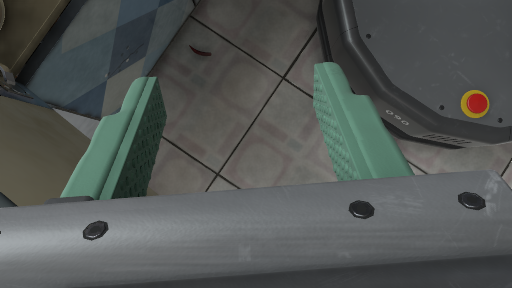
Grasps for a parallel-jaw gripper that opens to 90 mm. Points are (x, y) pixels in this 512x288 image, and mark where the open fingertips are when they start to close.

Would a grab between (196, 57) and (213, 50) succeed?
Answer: No

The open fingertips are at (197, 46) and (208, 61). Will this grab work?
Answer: No

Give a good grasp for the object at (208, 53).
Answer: [[197, 62], [204, 44]]

